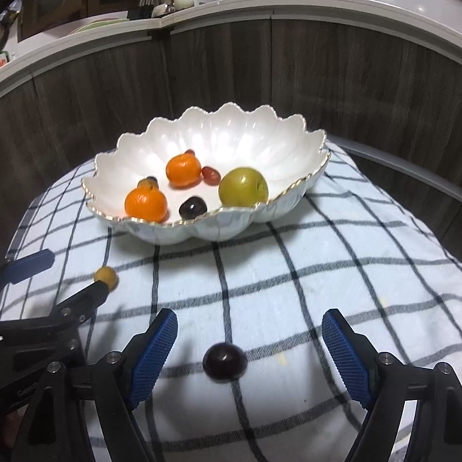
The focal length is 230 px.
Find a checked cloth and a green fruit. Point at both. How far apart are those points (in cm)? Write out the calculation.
Checked cloth: pixel (350, 250), depth ≈ 20.3 cm
Green fruit: pixel (243, 187), depth ≈ 20.1 cm
Offset in the image plane ≈ 11.7 cm
Depth offset = 20.3 - 20.1 = 0.2 cm
Total distance = √(offset in the image plane² + depth offset²) = √(11.7² + 0.2²) = 11.7 cm
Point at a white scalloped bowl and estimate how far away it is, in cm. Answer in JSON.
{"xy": [228, 138], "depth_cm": 33.2}
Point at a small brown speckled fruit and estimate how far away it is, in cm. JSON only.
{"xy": [105, 274], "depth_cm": 17.7}
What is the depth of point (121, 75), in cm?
44.6
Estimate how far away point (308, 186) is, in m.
0.203
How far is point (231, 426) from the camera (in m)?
0.112
